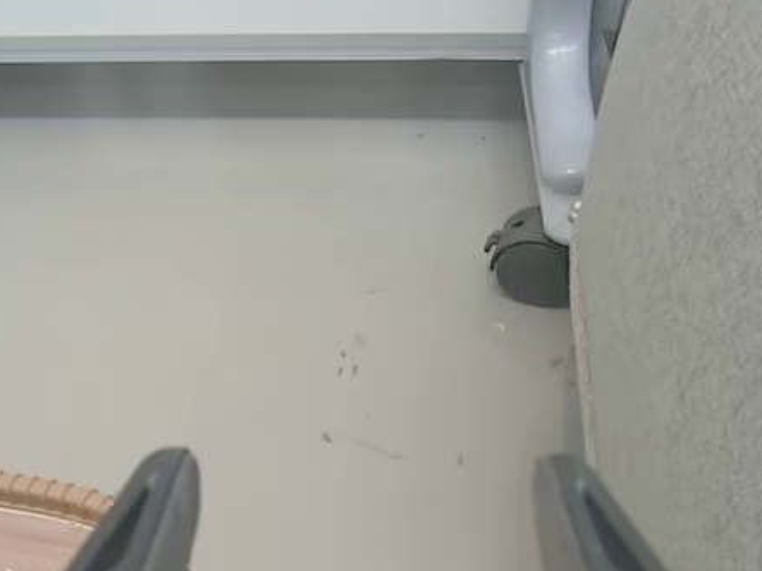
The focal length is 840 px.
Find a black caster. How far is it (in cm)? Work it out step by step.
Location: (528, 260)
Endpoints: (527, 208), (527, 303)
Size in the image = 303 − 208 = 95 px
Actual size ≈ 5.8 cm
Depth = focal length × actual size ÷ size in the image = 840 × 5.8 ÷ 95 = 51.3 cm
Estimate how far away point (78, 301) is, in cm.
56.0
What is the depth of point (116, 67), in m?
0.73
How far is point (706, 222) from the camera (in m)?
0.21
